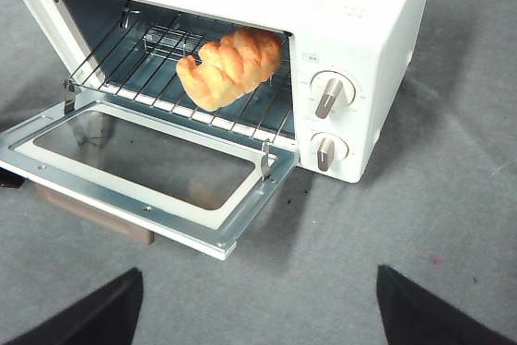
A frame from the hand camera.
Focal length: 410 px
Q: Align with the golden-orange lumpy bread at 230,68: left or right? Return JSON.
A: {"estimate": "left"}
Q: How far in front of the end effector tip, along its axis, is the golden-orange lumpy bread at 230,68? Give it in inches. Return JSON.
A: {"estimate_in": 11.4}
